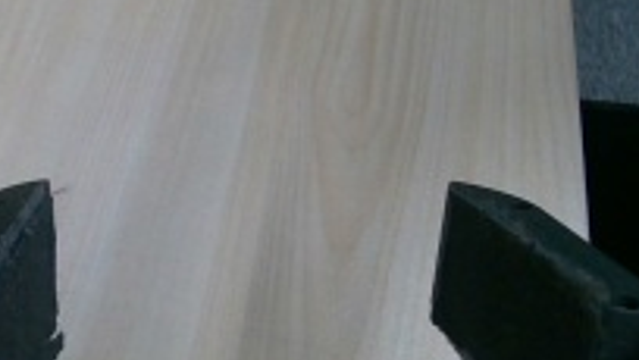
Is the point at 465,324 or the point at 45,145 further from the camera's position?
the point at 45,145

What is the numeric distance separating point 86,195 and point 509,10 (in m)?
0.166

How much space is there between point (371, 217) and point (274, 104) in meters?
0.052

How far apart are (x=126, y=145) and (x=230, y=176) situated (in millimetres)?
37

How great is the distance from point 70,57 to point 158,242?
84 millimetres

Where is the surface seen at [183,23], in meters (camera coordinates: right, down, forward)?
(-0.051, -0.059, 0.252)

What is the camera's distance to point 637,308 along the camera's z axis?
76mm

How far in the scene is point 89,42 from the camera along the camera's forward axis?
0.244 meters

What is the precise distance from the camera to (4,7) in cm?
25.0

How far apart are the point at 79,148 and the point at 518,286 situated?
16.9cm

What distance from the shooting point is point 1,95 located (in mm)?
228

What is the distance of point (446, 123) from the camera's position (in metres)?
0.236

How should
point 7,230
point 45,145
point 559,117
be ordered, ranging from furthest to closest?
point 559,117
point 45,145
point 7,230

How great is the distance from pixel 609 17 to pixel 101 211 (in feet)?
3.726

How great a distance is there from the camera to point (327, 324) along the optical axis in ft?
0.643

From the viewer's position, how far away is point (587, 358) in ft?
0.252

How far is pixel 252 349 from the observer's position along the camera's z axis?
190 mm

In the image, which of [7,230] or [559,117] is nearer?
[7,230]

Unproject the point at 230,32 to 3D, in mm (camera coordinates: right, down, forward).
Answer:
(-33, -54, 250)

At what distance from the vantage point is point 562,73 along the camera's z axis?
9.86 inches

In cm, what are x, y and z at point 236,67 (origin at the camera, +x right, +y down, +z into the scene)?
(-3.0, -4.0, 24.2)

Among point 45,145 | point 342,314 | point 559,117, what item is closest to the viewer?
point 342,314

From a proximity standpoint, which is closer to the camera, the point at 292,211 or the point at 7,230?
the point at 7,230
